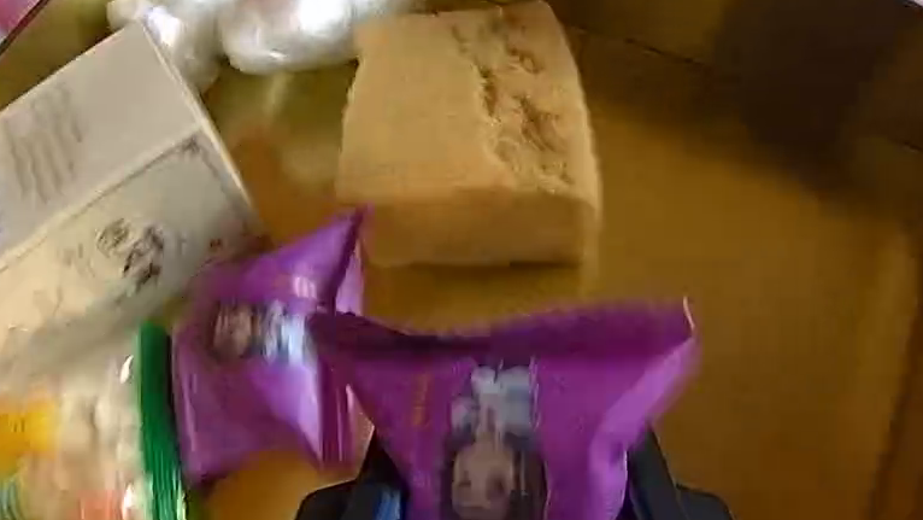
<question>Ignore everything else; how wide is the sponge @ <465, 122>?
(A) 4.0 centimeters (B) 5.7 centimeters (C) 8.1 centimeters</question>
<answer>B</answer>
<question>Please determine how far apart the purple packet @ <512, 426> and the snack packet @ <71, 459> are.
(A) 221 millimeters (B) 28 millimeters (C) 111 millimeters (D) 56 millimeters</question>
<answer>C</answer>
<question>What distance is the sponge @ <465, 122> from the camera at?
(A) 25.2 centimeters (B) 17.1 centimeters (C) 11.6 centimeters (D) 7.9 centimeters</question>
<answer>B</answer>
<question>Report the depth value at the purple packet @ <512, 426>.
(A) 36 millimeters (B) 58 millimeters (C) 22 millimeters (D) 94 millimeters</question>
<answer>D</answer>
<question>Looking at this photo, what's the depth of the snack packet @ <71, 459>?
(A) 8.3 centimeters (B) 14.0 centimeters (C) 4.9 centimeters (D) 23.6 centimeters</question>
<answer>B</answer>
